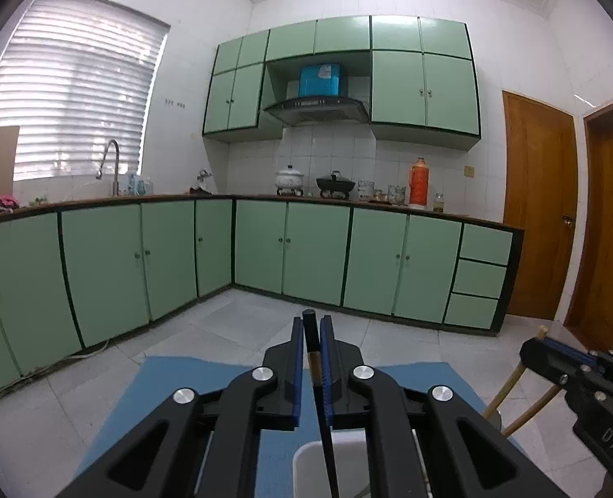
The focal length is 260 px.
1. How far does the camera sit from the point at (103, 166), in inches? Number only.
48.9
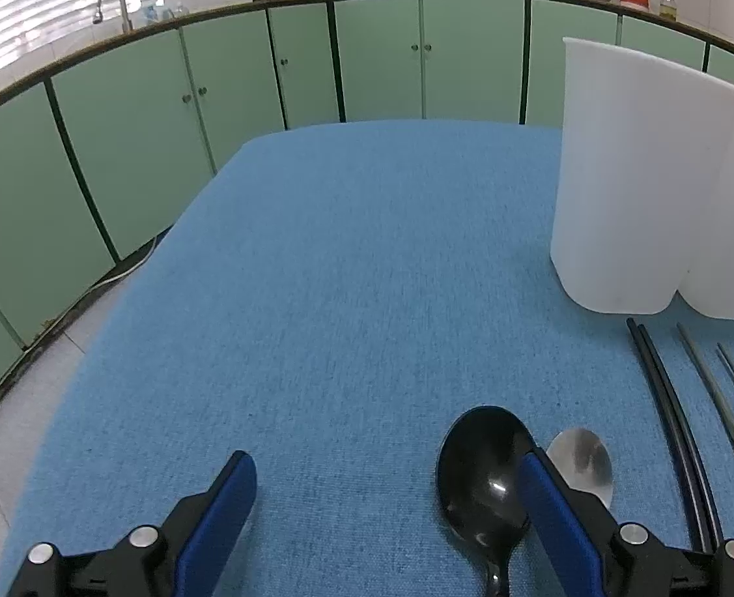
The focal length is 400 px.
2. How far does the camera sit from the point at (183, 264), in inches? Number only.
9.2
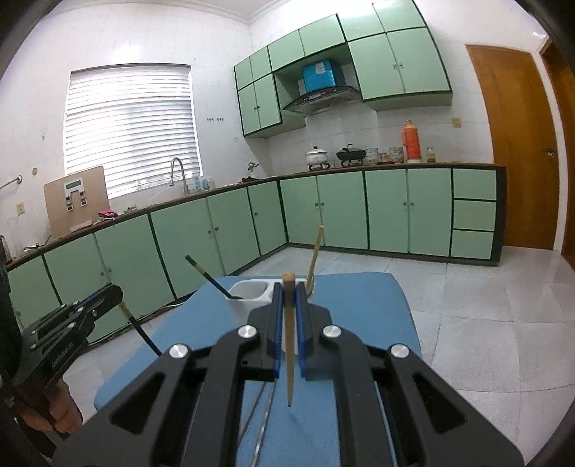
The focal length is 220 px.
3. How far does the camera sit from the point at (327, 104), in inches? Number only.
79.0
